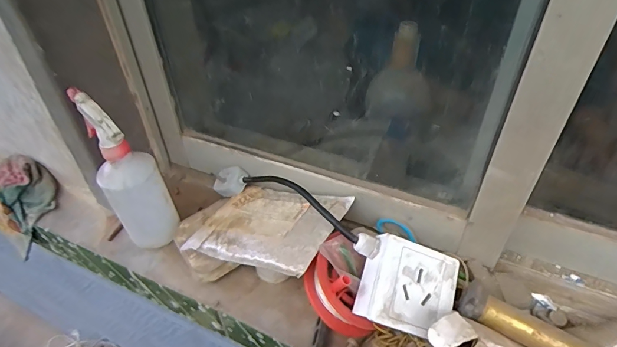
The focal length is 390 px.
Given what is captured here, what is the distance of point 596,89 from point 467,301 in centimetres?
22.5

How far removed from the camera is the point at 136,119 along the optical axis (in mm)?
576

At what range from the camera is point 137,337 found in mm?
982

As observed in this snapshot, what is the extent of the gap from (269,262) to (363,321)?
0.379 ft

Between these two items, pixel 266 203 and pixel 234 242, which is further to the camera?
pixel 266 203

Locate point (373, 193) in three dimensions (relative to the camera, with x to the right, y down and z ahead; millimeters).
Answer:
(81, 25, 484)

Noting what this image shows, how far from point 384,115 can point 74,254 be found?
0.51 m

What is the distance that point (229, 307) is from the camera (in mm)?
485

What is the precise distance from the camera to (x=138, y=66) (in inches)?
21.21

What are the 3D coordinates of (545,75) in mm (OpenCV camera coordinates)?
(193, -79, 315)

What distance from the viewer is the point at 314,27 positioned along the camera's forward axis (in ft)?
1.33

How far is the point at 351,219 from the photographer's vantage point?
0.50 m

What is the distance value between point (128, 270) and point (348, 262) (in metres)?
0.31

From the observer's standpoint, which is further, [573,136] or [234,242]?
[234,242]

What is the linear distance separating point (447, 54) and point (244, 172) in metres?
0.32

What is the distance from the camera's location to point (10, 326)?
150.3 centimetres

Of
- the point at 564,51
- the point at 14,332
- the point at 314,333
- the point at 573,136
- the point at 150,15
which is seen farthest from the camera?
the point at 14,332

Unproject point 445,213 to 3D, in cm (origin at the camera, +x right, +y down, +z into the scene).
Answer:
(16.1, 4.7, 45.4)

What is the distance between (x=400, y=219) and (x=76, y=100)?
40.5 centimetres

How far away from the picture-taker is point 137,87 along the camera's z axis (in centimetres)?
55.5

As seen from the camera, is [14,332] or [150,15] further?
[14,332]

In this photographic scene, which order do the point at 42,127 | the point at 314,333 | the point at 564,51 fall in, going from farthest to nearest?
the point at 42,127 > the point at 314,333 > the point at 564,51

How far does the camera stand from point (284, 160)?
0.53 m
